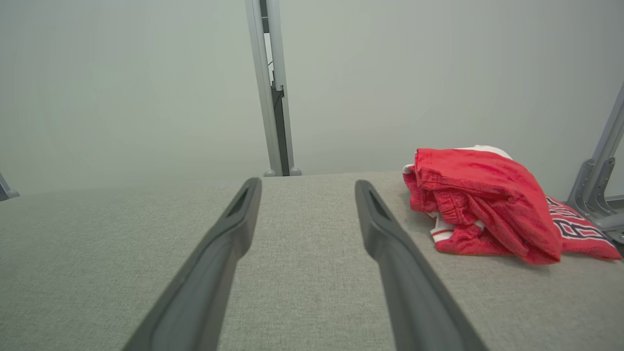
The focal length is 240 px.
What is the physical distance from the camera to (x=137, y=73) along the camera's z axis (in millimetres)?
671

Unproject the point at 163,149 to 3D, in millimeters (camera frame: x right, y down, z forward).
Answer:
(-482, -76, 767)

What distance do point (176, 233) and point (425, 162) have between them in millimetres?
330

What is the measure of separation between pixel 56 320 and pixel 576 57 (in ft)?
3.721

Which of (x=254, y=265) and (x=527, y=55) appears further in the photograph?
(x=527, y=55)

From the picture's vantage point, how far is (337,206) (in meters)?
0.348

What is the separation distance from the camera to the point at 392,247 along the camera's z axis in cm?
7.6

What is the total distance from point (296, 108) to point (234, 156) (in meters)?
0.255

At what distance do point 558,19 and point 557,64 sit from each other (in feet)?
0.371

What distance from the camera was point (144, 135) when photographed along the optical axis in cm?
74.8

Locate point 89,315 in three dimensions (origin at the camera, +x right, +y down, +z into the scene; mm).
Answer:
(-204, 131, 207)

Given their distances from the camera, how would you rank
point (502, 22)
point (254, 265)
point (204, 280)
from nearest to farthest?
point (204, 280) < point (254, 265) < point (502, 22)

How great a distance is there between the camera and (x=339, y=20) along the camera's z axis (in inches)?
23.93

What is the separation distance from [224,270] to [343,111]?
2.238 feet

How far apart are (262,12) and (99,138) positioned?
0.657m

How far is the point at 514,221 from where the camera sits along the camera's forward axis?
8.88 inches

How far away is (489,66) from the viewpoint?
2.082 feet

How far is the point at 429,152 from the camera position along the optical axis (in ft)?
1.089

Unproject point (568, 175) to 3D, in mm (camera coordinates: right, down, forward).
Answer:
(851, 9, 756)

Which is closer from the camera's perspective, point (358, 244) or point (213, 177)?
point (358, 244)

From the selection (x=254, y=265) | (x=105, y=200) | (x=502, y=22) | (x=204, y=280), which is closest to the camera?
(x=204, y=280)

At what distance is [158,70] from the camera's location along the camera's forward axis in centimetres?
66.6

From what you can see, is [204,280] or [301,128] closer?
[204,280]
